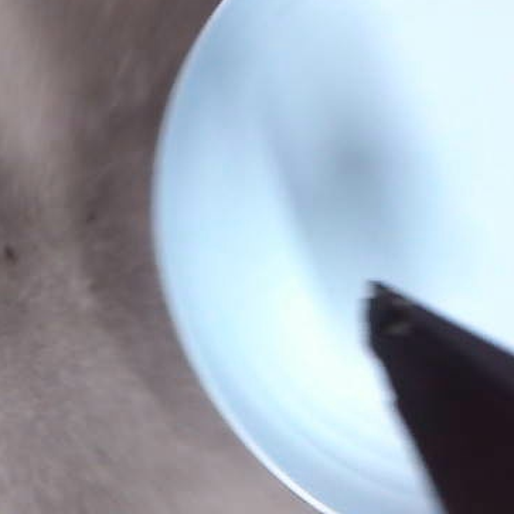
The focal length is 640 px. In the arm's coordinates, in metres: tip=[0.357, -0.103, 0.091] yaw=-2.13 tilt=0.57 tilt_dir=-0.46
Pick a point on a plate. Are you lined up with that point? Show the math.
Plate: pixel (388, 106)
Spot straight below the gripper: (182, 324)
Gap right in the picture ≈ 0.067 m
Gap up in the picture ≈ 0.069 m
Picture right, in the arm's axes = (cos(yaw), sin(yaw)) = (cos(-2.13), sin(-2.13)) = (-0.531, -0.848)
Picture up, in the arm's axes = (-sin(yaw), cos(yaw)) = (0.848, -0.531)
Move = gap right * picture right + gap up * picture up = 0.067 * (-0.531, -0.848) + 0.069 * (0.848, -0.531) = (0.023, -0.093) m
Goal = tip + move = (0.357, -0.103) + (0.023, -0.093) = (0.380, -0.196) m
Length of the move = sqrt(0.023^2 + (-0.093)^2) = 0.096 m
Lined up (within 0.02 m)? 0.096 >= 0.02, so no
